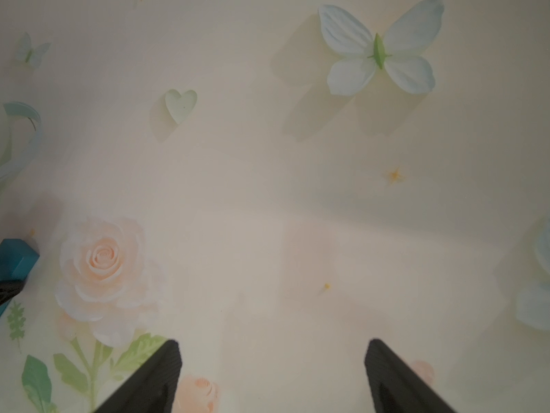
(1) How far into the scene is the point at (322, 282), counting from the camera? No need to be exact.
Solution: 19 cm.
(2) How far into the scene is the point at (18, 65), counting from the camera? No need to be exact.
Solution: 27 cm.
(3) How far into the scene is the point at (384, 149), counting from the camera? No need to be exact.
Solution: 20 cm.
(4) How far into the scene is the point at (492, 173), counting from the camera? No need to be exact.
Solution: 18 cm.
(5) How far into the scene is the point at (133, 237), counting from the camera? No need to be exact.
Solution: 22 cm.
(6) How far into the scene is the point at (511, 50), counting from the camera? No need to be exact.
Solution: 19 cm.
